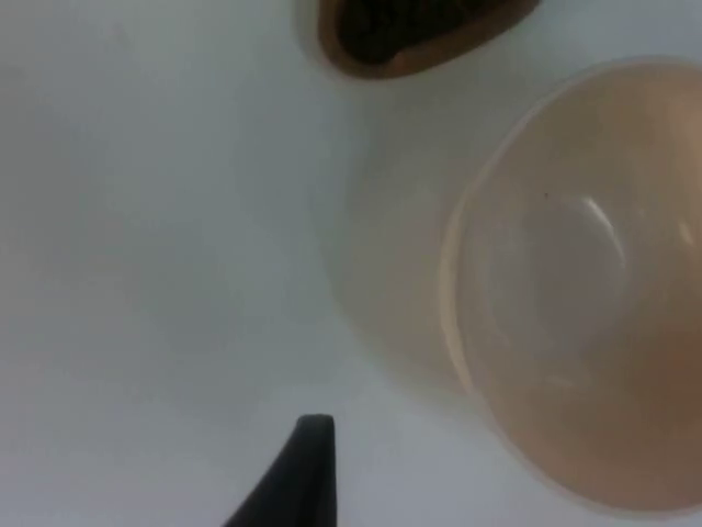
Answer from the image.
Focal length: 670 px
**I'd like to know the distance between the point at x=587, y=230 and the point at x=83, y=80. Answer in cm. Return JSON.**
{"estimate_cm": 19.8}

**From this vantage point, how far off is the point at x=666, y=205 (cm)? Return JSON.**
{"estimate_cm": 26.4}

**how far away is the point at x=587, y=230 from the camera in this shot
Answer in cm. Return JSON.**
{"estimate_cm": 27.4}

